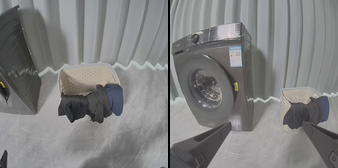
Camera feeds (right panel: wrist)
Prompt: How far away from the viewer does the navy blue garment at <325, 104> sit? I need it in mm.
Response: approximately 433mm

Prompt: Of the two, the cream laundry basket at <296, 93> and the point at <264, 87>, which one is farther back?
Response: the point at <264, 87>

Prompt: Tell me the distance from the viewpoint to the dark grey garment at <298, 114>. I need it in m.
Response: approximately 0.430m

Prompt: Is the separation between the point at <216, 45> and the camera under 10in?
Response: no

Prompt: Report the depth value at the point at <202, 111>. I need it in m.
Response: approximately 0.570m

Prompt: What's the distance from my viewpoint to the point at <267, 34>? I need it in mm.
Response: approximately 768mm

